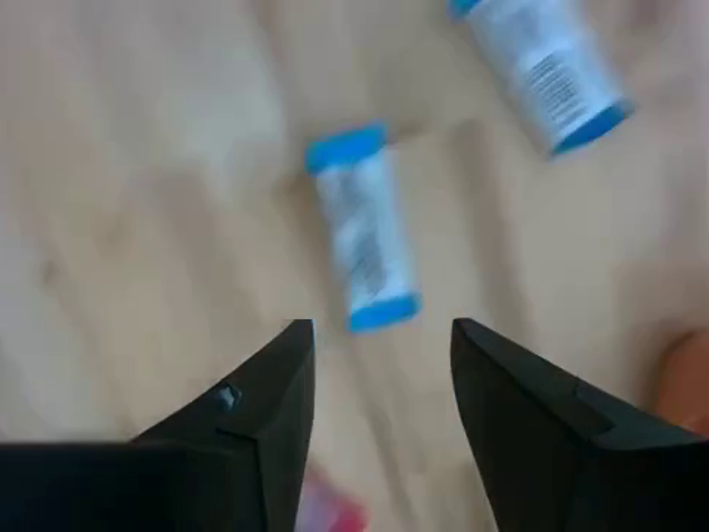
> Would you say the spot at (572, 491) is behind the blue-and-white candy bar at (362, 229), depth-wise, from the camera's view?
No
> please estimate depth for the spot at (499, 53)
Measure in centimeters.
20.8 cm
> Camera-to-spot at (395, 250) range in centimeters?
22.4 cm
